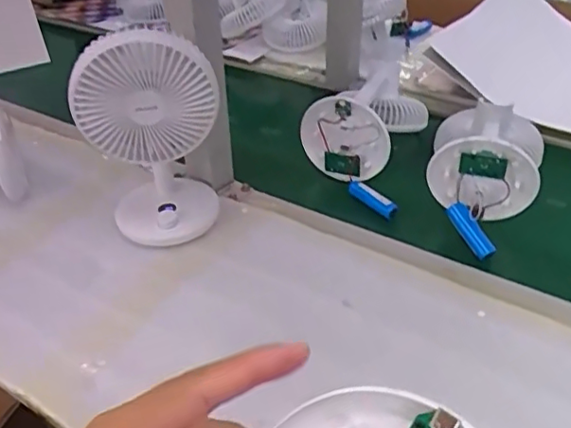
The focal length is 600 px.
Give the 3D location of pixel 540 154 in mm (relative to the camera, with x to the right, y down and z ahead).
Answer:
(318, -74, 751)

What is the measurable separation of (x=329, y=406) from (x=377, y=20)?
802mm

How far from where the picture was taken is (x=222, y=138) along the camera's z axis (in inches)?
25.18

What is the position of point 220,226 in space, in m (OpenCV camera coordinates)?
(-0.069, 0.014, 0.636)

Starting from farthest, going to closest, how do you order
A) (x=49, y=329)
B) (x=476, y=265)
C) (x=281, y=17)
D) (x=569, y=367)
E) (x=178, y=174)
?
(x=281, y=17)
(x=178, y=174)
(x=476, y=265)
(x=49, y=329)
(x=569, y=367)

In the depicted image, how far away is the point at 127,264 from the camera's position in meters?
0.623

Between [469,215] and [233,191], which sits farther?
[233,191]

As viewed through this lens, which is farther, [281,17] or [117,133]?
[281,17]

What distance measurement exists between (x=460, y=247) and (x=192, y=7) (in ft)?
1.239

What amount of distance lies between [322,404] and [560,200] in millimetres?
565

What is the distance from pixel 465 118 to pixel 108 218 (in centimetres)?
45.4

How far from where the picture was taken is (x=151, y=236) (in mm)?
632

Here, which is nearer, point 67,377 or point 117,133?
point 67,377

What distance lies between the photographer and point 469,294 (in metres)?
0.561

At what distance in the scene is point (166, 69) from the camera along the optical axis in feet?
1.653

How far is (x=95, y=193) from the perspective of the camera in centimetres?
72.2

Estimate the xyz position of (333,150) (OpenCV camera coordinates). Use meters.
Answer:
(0.058, -0.076, 0.716)

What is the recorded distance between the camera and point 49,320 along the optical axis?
0.574m

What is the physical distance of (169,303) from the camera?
0.563m

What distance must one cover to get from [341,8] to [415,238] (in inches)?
13.59

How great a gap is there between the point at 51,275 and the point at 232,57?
585mm

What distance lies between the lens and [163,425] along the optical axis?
22.0 centimetres

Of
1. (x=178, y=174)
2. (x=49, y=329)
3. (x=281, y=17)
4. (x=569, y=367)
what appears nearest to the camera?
(x=569, y=367)
